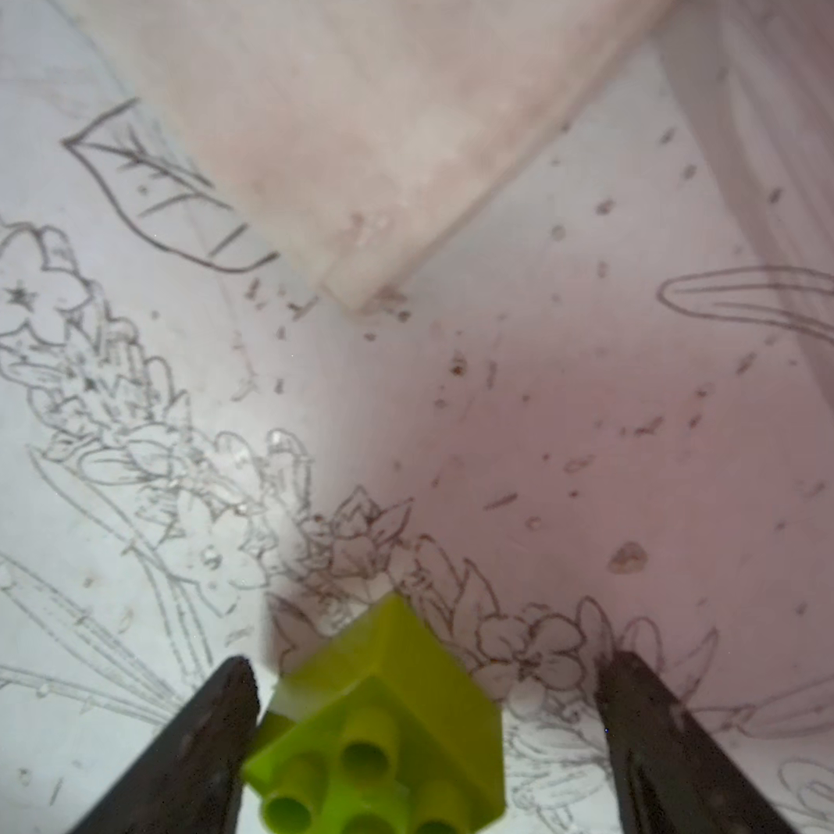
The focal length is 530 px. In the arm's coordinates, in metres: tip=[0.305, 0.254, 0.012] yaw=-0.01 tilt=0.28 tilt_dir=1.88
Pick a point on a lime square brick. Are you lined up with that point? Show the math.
Lime square brick: at (382, 740)
Going straight down, the gripper lands at: (431, 687)
Error right in the picture ~ -0.005 m
Error up in the picture ~ 0.006 m (as if seen from straight overhead; perspective puts the point's pixel below the landing spot)
Picture right, in the arm's axes = (cos(yaw), sin(yaw)) = (cos(-0.01), sin(-0.01)) = (1.000, -0.010)
Picture up, in the arm's axes = (-sin(yaw), cos(yaw)) = (0.010, 1.000)
Move = error right * picture right + error up * picture up = -0.005 * (1.000, -0.010) + 0.006 * (0.010, 1.000) = (-0.005, 0.006) m
Goal = tip + move = (0.305, 0.254) + (-0.005, 0.006) = (0.300, 0.260) m
Length of the move = sqrt((-0.005)**2 + 0.006**2) = 0.008 m
Lined up (within 0.02 m)? 0.008 < 0.02, so yes
